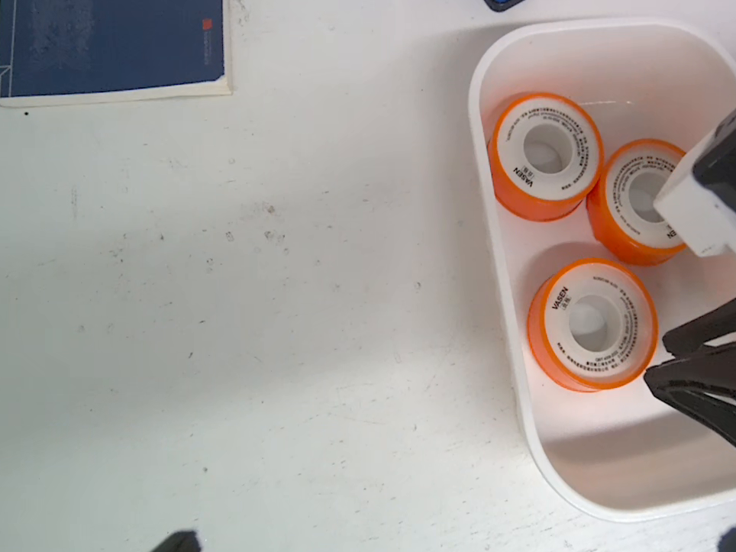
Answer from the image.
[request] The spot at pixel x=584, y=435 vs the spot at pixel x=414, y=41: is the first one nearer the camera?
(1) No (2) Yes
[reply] 2
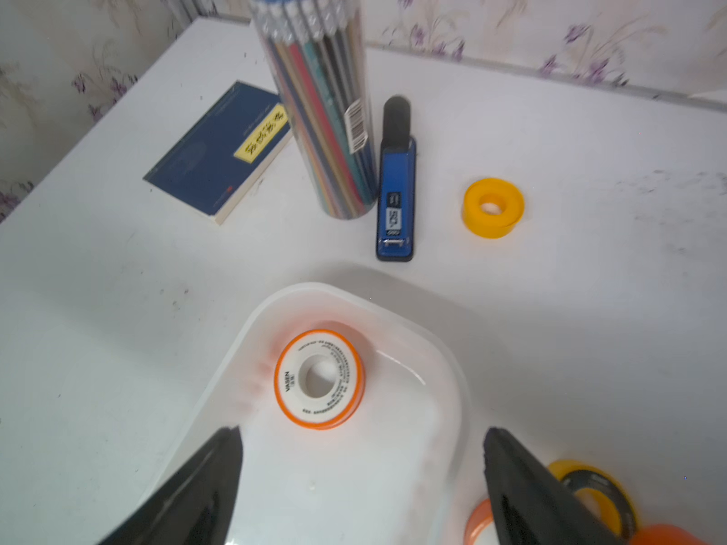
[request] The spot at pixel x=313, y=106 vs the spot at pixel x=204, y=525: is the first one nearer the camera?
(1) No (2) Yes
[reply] 1
